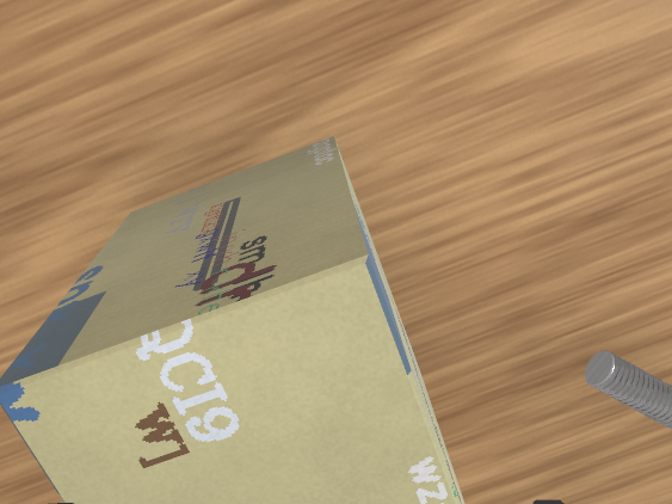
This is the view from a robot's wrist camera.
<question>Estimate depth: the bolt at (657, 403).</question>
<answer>Approximately 198 mm</answer>
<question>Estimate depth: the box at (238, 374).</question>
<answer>Approximately 100 mm</answer>
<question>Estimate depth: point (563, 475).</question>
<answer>Approximately 226 mm</answer>
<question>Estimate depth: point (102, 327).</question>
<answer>Approximately 107 mm</answer>
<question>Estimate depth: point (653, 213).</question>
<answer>Approximately 194 mm</answer>
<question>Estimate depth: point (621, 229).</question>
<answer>Approximately 195 mm</answer>
